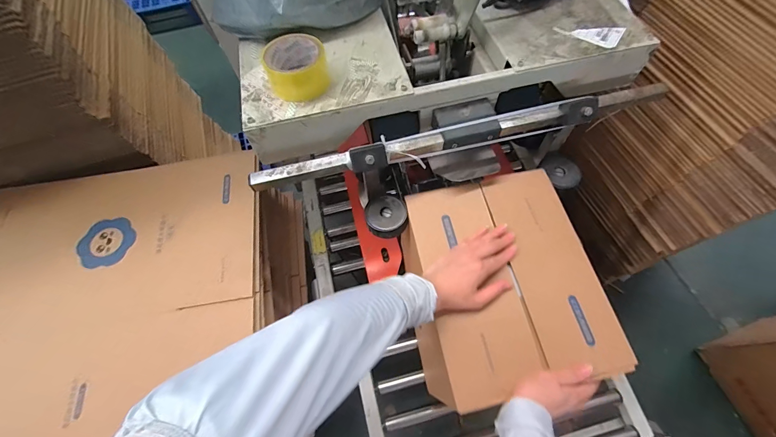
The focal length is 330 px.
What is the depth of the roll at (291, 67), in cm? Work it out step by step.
Edge pixels: (262, 67), (328, 67)
Actual size ~ 10.2 cm
Apparent size = 328 - 262 = 66 px
Distance = focal length * actual size / apparent size = 330 * 10.2 / 66 = 51.0 cm
